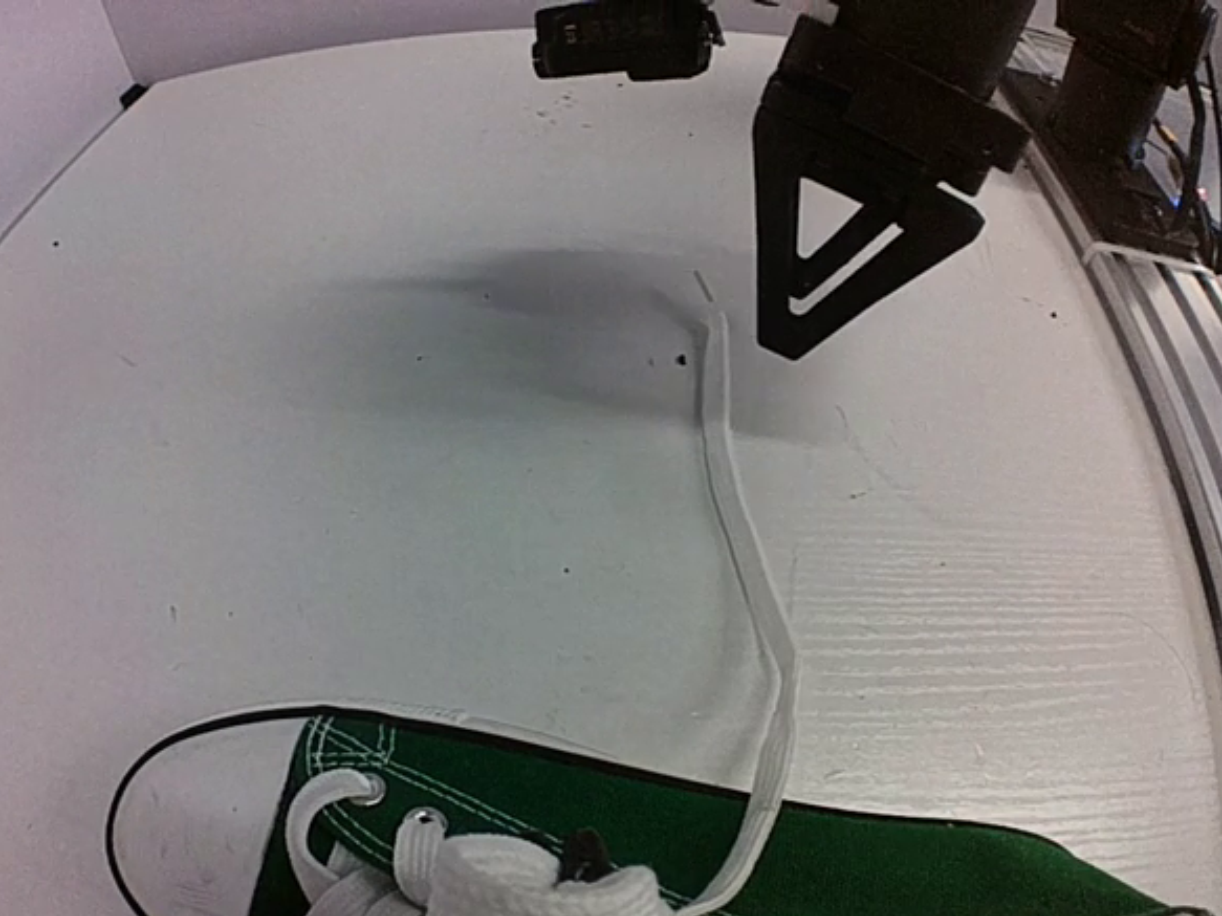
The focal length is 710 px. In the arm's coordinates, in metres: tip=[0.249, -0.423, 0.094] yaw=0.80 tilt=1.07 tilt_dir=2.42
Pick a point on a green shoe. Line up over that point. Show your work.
Green shoe: at (860, 906)
Where the gripper would land: (596, 891)
Error right in the image ≈ 0.056 m
Error up in the image ≈ -0.011 m
Image right, in the arm's axes = (cos(yaw), sin(yaw)) = (cos(0.80), sin(0.80)) = (0.697, 0.717)
Image up, in the arm's axes = (-sin(yaw), cos(yaw)) = (-0.717, 0.697)
Move = error right · image right + error up · image up = 0.056 · (0.697, 0.717) + (-0.011) · (-0.717, 0.697) = (0.047, 0.032) m
Target = tip + move = (0.249, -0.423) + (0.047, 0.032) = (0.296, -0.391) m
Distance to move = √(0.047² + 0.032²) = 0.057 m
Lined up to begin with (within 0.02 m)? 0.057 ≥ 0.02, so no
